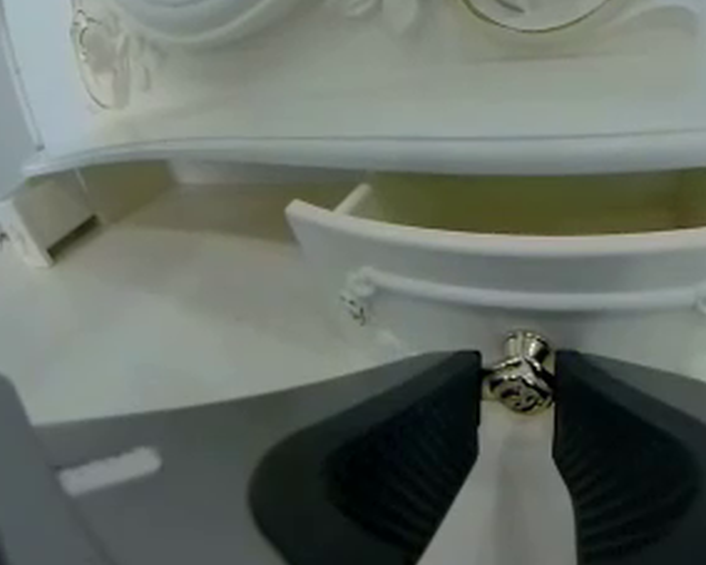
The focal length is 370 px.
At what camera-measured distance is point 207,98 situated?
0.355m

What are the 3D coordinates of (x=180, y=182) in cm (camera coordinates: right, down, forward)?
(-21.4, -10.8, 47.4)

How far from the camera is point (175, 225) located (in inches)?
15.37

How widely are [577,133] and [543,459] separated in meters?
0.115

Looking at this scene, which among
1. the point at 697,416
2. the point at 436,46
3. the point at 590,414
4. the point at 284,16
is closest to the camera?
the point at 697,416

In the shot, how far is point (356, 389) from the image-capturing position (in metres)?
0.092

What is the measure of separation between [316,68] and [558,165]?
9.50 inches

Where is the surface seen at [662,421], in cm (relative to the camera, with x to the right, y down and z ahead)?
(5.6, 3.2, 5.7)

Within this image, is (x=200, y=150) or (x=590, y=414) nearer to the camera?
(x=590, y=414)

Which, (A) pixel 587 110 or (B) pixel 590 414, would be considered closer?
(B) pixel 590 414

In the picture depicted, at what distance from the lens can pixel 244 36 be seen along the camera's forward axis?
291 mm

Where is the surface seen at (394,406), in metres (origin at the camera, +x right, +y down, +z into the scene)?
(0.008, 0.027, 0.084)

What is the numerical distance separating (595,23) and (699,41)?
0.233 ft

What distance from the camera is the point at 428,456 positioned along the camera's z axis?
9.4 centimetres

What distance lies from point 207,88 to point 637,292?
0.398 m

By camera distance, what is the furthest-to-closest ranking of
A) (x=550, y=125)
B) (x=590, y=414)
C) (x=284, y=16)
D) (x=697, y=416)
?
(x=284, y=16) > (x=550, y=125) > (x=590, y=414) > (x=697, y=416)

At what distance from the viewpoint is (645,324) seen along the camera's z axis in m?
0.089

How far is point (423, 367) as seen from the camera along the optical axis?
0.338 feet

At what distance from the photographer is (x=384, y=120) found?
6.10 inches

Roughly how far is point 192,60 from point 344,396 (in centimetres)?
38.0

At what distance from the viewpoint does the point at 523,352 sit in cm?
10.3

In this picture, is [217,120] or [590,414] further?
[217,120]

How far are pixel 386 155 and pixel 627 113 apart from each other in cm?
9.2
